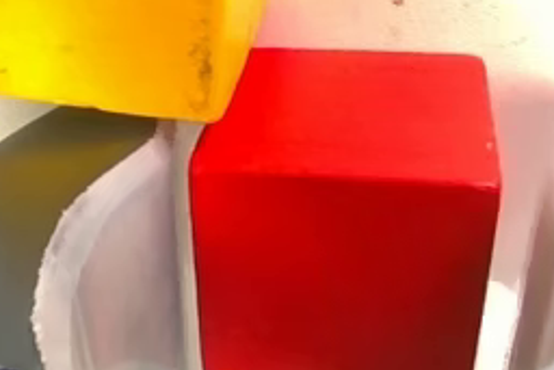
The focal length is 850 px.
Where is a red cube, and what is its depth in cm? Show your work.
Position in the image: (347, 182)
Edges: (191, 213), (495, 235)
Span in the image = √((495 − 191)² + (235 − 213)²) = 305 px
Physical span ≈ 3.9 cm
Distance = focal length × physical span ÷ span in the image = 850 × 3.9 ÷ 305 = 10.9 cm
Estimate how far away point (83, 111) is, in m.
0.119
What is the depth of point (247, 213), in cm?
11.1
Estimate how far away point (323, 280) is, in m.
0.114
